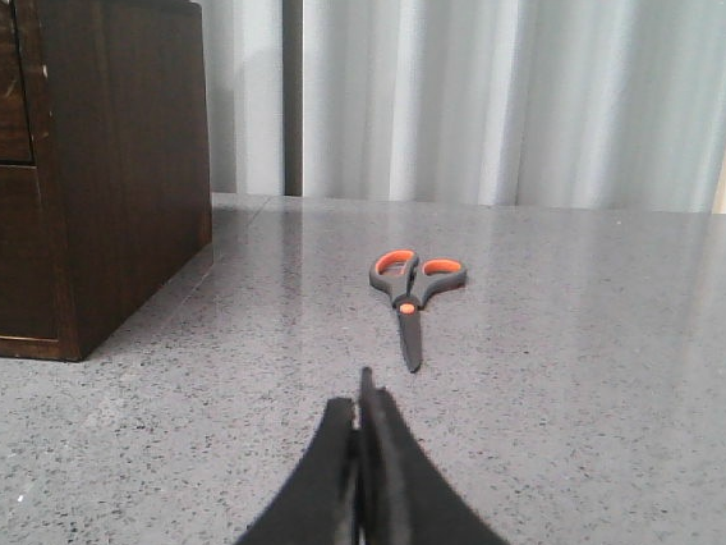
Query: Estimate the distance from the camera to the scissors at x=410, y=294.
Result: ~47 centimeters
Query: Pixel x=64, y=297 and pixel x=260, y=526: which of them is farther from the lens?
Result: pixel x=64, y=297
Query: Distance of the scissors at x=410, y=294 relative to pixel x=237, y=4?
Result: ~43 centimeters
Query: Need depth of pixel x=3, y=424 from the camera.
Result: ~30 centimeters
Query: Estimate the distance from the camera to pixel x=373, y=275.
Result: ~50 centimeters
